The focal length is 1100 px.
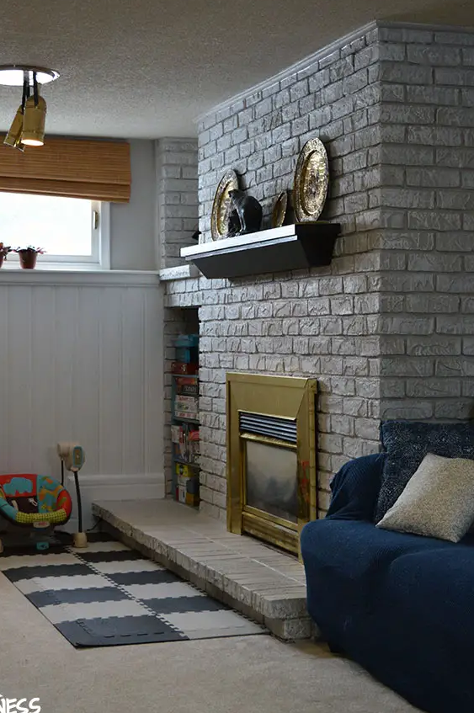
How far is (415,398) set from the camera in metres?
4.27

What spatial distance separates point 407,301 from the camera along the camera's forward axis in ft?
13.9

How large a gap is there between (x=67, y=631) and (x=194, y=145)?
3445mm

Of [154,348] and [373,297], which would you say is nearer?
[373,297]

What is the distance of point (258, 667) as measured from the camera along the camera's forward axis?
374 centimetres

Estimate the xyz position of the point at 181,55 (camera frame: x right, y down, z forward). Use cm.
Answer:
(-24, -128, 464)

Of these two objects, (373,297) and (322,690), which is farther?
(373,297)

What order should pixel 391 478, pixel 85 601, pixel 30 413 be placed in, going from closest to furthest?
pixel 391 478 → pixel 85 601 → pixel 30 413

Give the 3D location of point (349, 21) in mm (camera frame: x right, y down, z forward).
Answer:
(428, -1271, 4150)

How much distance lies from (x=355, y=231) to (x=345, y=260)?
0.46 feet

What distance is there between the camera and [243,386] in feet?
17.8

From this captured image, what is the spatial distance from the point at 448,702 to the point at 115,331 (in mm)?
3923

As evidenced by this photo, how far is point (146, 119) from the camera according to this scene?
6.05m

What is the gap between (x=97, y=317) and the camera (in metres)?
6.60

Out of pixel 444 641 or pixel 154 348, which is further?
pixel 154 348

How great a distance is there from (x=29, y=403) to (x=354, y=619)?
3299 mm

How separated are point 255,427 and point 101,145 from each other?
7.42ft

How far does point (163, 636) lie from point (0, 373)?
268 cm

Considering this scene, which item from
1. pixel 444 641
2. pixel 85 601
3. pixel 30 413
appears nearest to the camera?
pixel 444 641

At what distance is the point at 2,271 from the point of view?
250 inches

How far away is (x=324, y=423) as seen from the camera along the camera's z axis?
4.67 metres

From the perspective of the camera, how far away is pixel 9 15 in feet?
13.2

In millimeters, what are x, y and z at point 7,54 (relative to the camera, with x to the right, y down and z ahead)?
(-966, -1270, 4590)
